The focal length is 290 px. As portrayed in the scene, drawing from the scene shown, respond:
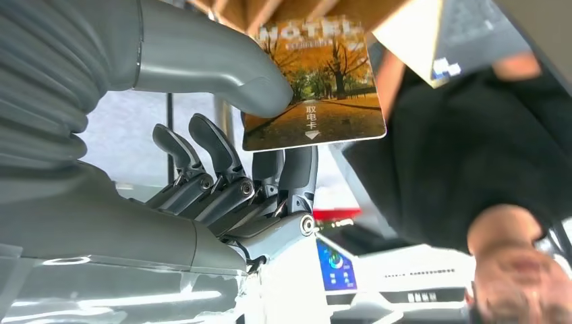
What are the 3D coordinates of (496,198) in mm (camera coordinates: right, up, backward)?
(437, -67, -593)

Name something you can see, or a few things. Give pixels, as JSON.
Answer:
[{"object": "card", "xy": [314, 81]}]

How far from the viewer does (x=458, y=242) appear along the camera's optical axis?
0.623m

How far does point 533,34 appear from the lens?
0.189 metres

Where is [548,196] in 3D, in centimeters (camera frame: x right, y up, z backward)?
(52.8, -6.2, -57.7)

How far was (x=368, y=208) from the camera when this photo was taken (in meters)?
1.158

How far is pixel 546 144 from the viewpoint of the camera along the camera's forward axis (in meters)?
0.595

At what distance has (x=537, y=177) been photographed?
23.08 inches

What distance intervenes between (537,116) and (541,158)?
9.7cm

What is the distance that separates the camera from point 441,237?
2.121ft

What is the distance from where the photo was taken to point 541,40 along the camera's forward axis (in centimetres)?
18.6

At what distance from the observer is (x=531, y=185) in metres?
0.584

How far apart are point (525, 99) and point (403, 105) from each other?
25.1 cm
